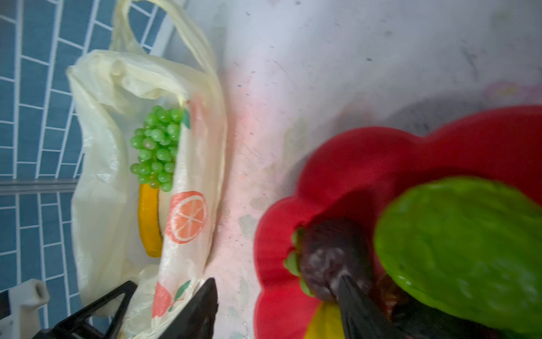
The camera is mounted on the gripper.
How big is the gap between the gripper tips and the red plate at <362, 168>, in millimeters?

96 mm in a straight line.

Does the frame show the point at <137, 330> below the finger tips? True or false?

True.

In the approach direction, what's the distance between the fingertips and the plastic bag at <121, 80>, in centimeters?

Approx. 19.4 cm.

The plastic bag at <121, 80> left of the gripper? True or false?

true

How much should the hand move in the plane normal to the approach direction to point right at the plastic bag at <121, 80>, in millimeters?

The gripper should go 189 mm to the left and 80 mm up.

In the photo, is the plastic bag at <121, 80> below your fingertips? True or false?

False.

